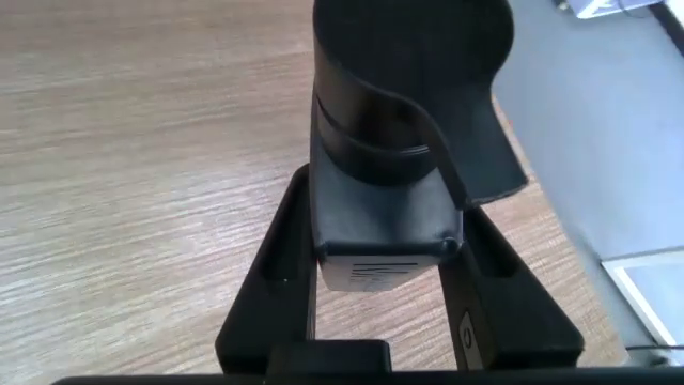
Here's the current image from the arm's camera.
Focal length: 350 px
If I'm looking through this camera, how far away is the spot at (x=483, y=310), in mm? Number only.
75
How far back from the lens is the spot at (x=269, y=212), in mm? Number only.
216
So how far away from us is the spot at (x=511, y=320) in this picture, in mm? Number only.
72
how far away is the spot at (x=498, y=298) from the camera in this shot
(Unit: mm) Number only.
76
